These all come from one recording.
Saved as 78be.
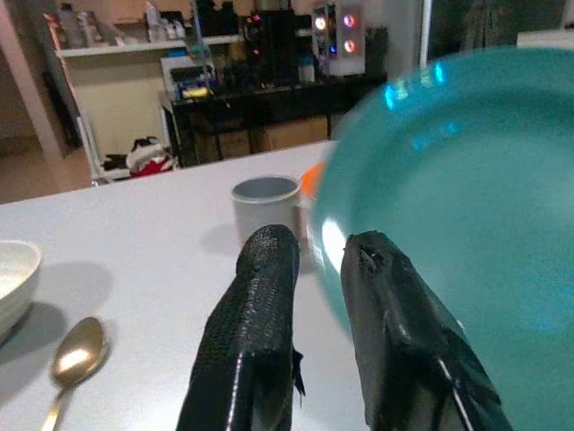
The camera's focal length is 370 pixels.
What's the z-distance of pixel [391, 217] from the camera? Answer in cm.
20.9 cm, roughly.
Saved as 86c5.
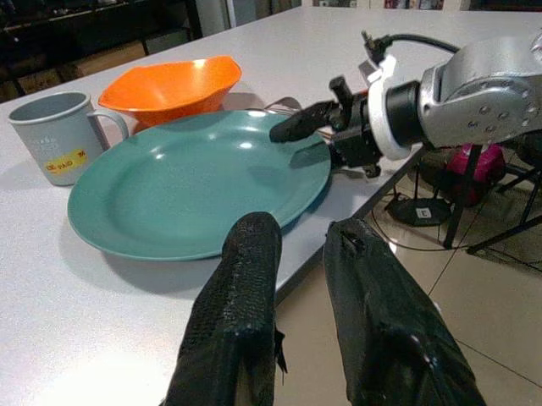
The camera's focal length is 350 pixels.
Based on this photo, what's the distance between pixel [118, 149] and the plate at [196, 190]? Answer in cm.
Somewhere around 10.0 cm.
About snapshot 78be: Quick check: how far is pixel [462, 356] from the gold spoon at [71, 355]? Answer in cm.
Straight line: 32.1 cm.
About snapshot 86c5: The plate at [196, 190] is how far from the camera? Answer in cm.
It's roughly 32.5 cm from the lens.
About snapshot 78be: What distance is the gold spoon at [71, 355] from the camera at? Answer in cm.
Maybe 29.3 cm.
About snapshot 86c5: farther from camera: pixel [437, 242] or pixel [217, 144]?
Pixel [437, 242] is deeper.
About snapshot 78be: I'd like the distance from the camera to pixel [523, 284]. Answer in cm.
Roughly 16.8 cm from the viewpoint.
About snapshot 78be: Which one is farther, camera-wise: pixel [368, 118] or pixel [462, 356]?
It would be pixel [368, 118].
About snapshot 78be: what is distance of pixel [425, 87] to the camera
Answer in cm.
21.0 cm.
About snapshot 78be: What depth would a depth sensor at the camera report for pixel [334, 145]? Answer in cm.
Roughly 21.9 cm.
